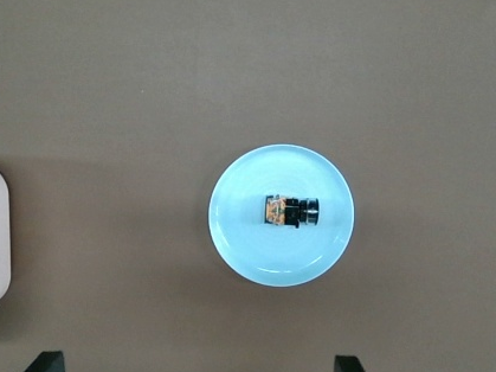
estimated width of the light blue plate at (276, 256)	18.4 cm
